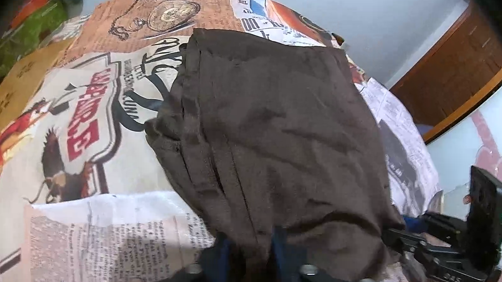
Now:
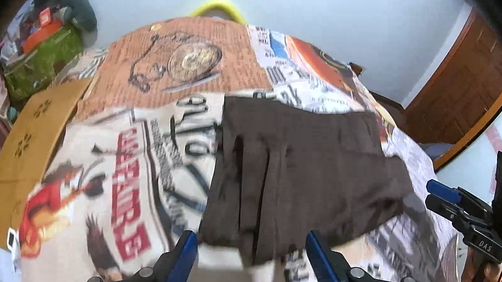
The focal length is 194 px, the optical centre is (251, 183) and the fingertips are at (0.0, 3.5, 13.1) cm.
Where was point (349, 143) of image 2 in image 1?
[317, 69]
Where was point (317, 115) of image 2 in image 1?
[284, 44]
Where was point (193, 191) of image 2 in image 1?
[152, 94]
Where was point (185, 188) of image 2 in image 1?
[144, 92]
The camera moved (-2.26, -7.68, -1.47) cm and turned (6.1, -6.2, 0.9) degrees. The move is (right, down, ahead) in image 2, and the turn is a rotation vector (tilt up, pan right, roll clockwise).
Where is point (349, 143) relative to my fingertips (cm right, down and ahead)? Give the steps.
Same point in image 1: (317, 69)
Lens distortion: too large to triangulate
Depth by eye ≈ 23.5 cm
Right of the camera ≈ 13.4 cm
Down from the camera ≈ -5.6 cm
From the fingertips = (right, down, depth) − fingertips = (13.4, -5.6, 23.5) − (0.0, 3.5, 13.1) = (13.4, -9.1, 10.4) cm
Between the fingers? no
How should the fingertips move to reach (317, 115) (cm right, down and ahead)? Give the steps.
Same point in image 1: (284, 44)
Lens distortion: too large to triangulate
Depth by eye ≈ 24.7 cm
Right of the camera ≈ 9.2 cm
Down from the camera ≈ -9.6 cm
From the fingertips = (right, down, depth) − fingertips = (9.2, -9.6, 24.7) − (0.0, 3.5, 13.1) = (9.2, -13.1, 11.6) cm
Between the fingers? no
